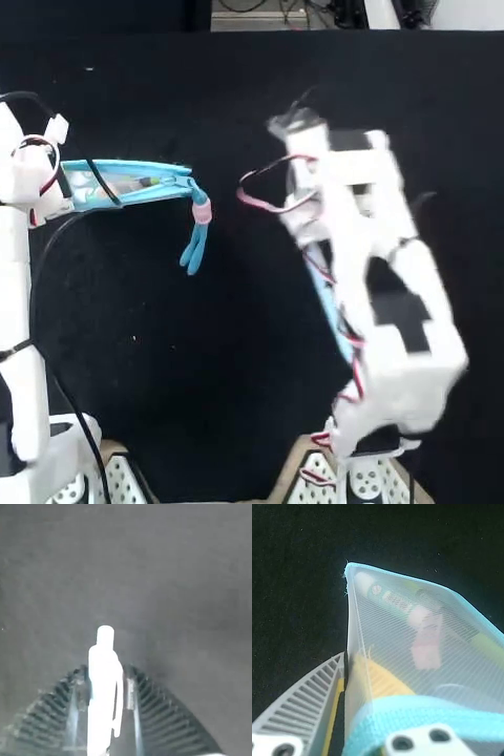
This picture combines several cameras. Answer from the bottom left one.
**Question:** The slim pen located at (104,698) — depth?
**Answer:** Approximately 126 mm

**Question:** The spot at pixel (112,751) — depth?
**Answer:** Approximately 192 mm

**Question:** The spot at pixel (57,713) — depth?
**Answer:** Approximately 101 mm

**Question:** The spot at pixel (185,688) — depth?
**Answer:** Approximately 166 mm

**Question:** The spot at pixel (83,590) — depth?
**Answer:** Approximately 142 mm

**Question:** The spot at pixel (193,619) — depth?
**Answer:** Approximately 145 mm

